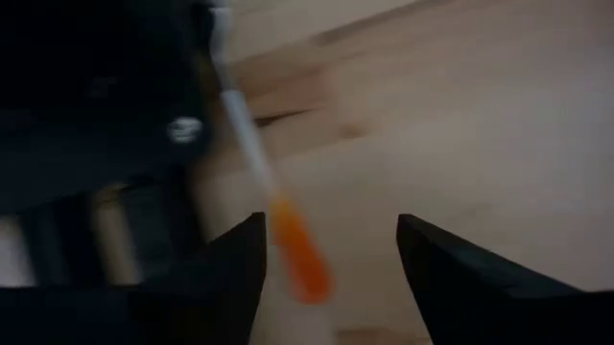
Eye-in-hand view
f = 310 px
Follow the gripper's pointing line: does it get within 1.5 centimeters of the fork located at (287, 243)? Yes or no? no
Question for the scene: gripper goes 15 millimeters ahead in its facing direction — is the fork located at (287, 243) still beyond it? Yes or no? yes
